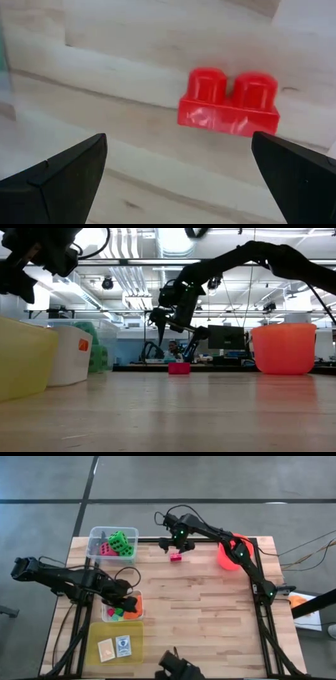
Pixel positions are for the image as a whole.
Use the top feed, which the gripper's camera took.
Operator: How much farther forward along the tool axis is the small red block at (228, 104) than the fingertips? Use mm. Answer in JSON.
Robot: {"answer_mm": 36}
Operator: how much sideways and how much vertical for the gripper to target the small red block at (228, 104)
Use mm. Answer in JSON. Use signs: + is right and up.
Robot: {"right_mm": 32, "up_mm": 9}
